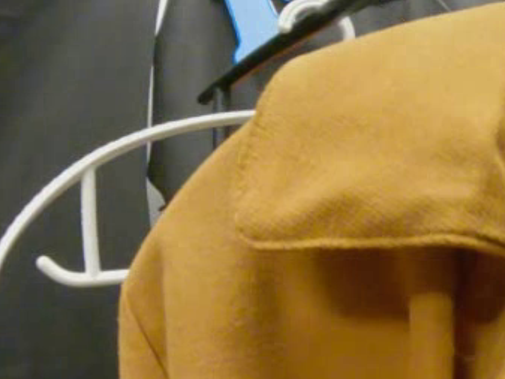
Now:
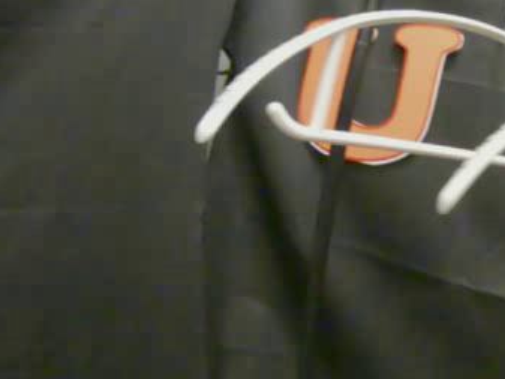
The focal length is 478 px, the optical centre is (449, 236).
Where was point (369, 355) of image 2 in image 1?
out of view
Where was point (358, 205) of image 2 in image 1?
hidden
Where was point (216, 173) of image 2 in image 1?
hidden
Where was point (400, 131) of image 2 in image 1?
hidden
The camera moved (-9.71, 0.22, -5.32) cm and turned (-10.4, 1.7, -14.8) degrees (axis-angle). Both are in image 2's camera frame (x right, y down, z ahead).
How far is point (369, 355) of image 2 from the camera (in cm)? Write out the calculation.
In image 1: out of view, so can't triangulate
Depth ≈ 80.7 cm
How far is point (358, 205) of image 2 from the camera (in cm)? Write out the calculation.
In image 1: hidden, so can't triangulate
Depth ≈ 79.0 cm
